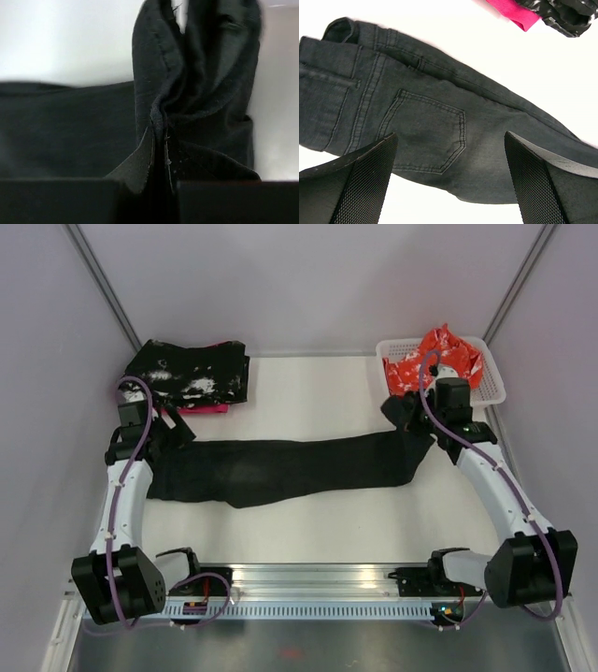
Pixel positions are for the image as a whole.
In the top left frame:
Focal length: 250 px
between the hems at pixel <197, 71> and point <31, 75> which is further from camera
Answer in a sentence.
Between the hems at pixel <197, 71> and point <31, 75>, the one lying at greater depth is point <31, 75>.
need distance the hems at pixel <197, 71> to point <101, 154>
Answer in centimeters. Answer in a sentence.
Measured point to point, the hems at pixel <197, 71> and point <101, 154> are 23.4cm apart.
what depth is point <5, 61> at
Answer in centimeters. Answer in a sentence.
The photo places point <5, 61> at a depth of 44.3cm.
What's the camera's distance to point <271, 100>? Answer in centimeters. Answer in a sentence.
Seen from the camera, point <271, 100> lies at a depth of 29.0cm.
